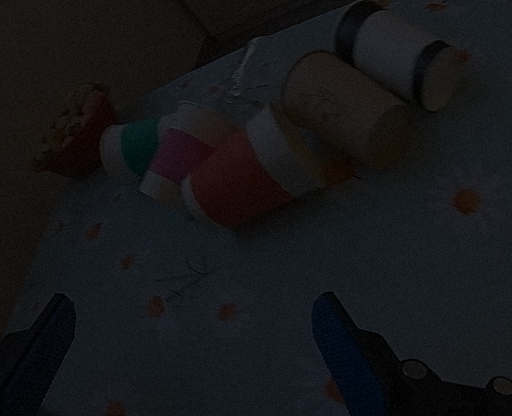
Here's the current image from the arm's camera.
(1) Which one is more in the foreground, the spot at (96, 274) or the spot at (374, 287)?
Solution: The spot at (374, 287)
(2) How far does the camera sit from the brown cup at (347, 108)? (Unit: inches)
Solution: 8.7 inches
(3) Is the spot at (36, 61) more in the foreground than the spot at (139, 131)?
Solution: No
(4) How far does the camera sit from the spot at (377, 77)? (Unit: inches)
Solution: 9.7 inches
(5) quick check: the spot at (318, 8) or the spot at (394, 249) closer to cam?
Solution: The spot at (394, 249)
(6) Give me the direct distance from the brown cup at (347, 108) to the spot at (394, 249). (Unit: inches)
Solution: 3.7 inches
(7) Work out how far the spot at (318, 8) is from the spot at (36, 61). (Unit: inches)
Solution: 44.7 inches
